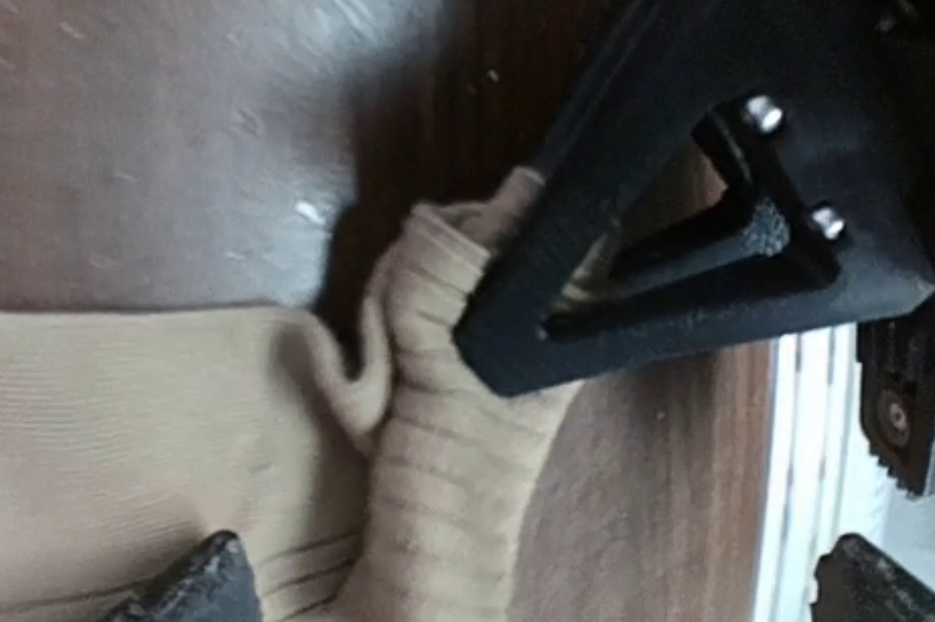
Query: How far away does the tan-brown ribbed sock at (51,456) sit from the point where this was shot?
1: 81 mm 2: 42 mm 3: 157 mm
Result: 1
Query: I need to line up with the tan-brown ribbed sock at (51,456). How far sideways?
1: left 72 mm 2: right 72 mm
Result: 1
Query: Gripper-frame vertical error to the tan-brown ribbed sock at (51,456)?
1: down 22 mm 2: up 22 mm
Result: 2
